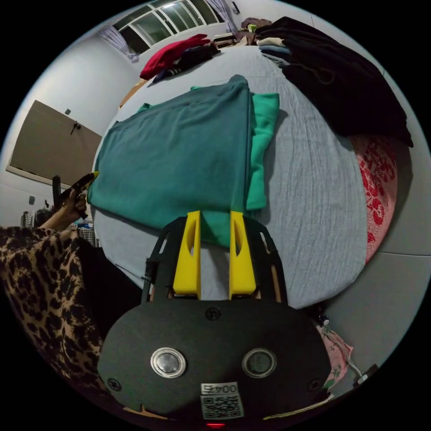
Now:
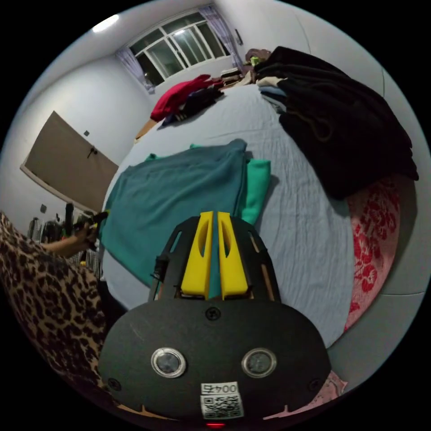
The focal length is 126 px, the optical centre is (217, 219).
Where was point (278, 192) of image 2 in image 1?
[288, 122]
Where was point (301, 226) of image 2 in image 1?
[314, 150]
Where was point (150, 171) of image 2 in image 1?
[144, 119]
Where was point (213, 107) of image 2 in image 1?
[210, 61]
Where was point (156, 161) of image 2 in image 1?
[151, 109]
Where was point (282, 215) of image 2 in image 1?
[294, 139]
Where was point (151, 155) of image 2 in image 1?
[145, 104]
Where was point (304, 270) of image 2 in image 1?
[323, 190]
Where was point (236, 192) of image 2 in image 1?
[248, 114]
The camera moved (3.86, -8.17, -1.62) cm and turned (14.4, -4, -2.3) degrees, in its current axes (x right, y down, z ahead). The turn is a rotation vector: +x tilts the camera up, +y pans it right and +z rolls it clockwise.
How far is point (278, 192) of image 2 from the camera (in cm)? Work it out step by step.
Match in image 1: (288, 122)
Lens distortion: too large to triangulate
Depth ~ 22.2 cm
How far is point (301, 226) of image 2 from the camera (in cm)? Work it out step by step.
Match in image 1: (314, 150)
Lens distortion: too large to triangulate
Depth ~ 18.6 cm
